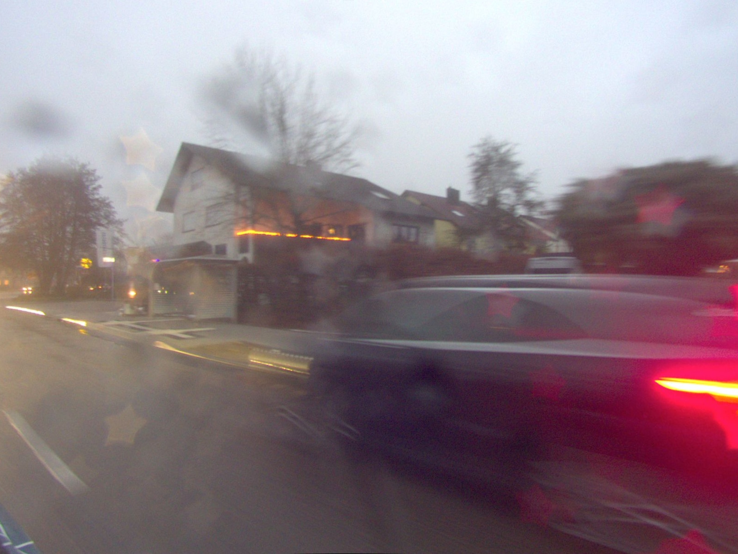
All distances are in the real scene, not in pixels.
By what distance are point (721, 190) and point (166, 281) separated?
2495 centimetres

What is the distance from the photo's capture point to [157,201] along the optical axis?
3461 centimetres

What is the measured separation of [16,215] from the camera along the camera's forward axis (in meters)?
53.7

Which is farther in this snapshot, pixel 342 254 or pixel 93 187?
pixel 93 187

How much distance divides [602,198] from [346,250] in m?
8.25

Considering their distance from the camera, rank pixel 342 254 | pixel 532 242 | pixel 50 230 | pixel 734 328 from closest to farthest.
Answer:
pixel 734 328, pixel 342 254, pixel 532 242, pixel 50 230

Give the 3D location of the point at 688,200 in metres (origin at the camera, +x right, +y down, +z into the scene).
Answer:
(6.63, -1.54, 9.82)

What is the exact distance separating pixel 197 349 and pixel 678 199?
36.5 ft

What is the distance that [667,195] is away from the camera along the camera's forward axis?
9.62 meters

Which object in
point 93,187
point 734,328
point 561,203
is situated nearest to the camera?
point 734,328

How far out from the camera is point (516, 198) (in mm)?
27310

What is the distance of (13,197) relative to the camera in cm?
5467

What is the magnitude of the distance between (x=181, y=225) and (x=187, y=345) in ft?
83.0

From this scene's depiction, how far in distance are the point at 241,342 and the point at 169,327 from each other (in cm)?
491

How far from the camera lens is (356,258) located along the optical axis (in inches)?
587

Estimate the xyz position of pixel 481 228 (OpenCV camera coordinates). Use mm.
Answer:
(6904, -2877, 28636)

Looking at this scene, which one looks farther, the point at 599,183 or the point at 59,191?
the point at 59,191

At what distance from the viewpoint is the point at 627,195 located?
10174 millimetres

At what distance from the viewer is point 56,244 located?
1850 inches

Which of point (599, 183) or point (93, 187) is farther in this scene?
point (93, 187)

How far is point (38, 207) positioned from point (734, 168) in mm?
55828

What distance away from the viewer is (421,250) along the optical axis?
50.8 feet

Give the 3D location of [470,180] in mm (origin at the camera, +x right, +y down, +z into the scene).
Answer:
(6056, -5572, 27699)
